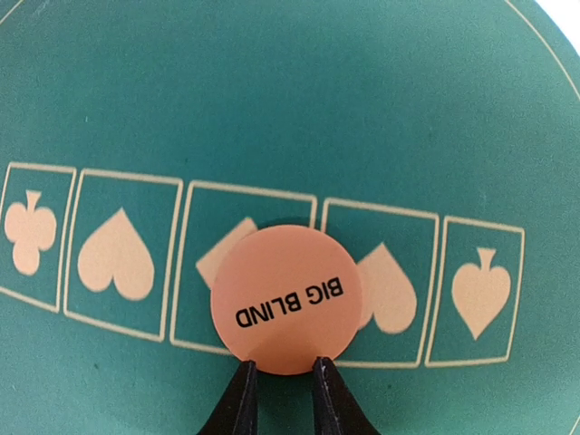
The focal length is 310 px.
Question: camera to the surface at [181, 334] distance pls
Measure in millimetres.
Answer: 96 millimetres

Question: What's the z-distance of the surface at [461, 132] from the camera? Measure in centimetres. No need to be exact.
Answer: 11 centimetres

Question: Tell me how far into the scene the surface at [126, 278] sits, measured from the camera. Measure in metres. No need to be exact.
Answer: 0.10 metres

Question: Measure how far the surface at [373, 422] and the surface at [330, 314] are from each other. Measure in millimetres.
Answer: 50 millimetres

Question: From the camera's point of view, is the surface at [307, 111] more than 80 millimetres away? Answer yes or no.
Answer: Yes

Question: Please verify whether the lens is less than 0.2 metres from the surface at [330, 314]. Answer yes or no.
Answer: Yes

